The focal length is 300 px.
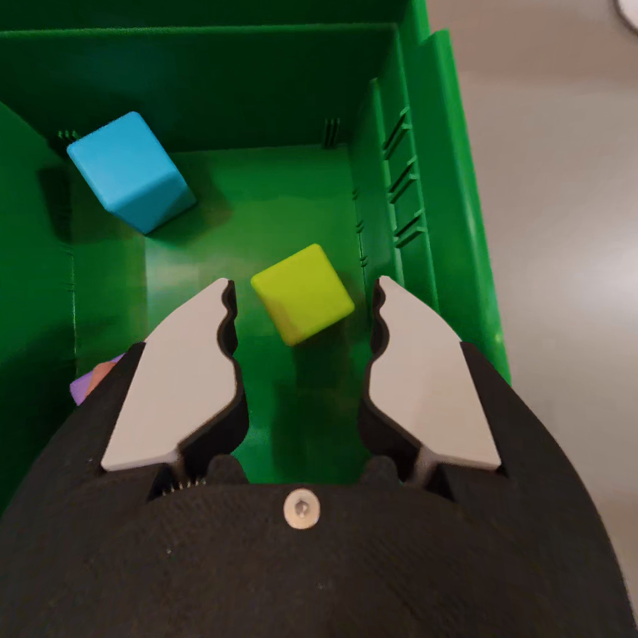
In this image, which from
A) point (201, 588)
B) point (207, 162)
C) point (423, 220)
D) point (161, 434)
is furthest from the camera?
point (207, 162)

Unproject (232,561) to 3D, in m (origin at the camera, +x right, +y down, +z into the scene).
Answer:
(-0.013, 0.035, 0.046)

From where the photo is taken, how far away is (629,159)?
227mm

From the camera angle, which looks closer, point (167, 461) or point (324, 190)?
point (167, 461)

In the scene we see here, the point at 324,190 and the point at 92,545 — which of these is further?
the point at 324,190

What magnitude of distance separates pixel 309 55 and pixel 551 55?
0.22 metres

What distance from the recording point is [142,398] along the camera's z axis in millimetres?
73

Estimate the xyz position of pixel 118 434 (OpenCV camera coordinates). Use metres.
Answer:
(-0.044, 0.025, 0.065)

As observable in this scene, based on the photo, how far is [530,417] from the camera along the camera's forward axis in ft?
0.24

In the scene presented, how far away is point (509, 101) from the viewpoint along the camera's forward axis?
0.22 meters

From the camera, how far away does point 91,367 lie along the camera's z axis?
180 millimetres

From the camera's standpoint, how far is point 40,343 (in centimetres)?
15.6

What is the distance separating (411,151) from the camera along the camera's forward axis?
13.0cm

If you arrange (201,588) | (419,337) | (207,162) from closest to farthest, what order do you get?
1. (201,588)
2. (419,337)
3. (207,162)

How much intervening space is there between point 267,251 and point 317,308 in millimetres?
67

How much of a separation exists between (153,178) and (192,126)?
5.0 centimetres

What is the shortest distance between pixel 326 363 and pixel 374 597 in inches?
6.02

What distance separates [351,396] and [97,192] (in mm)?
182

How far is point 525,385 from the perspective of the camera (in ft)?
0.69

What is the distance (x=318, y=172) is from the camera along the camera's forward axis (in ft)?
0.66

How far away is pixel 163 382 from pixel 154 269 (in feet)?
0.45

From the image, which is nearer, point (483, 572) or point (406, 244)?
point (483, 572)

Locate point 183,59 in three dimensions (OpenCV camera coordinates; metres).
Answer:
(-0.064, -0.122, 0.132)
